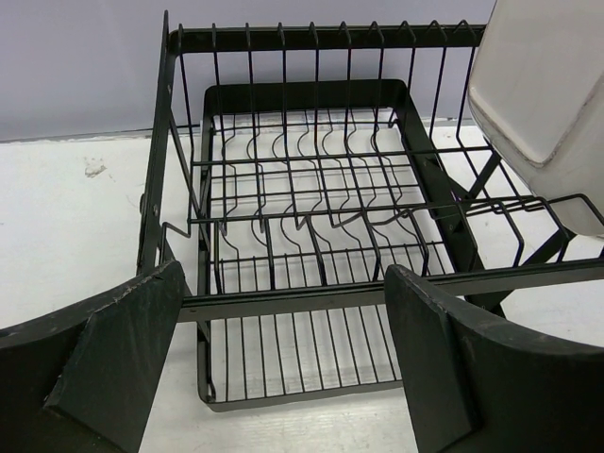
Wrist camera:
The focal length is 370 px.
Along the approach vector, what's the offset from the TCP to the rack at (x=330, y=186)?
27.1 cm.
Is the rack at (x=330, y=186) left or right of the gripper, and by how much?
5.0 cm right.
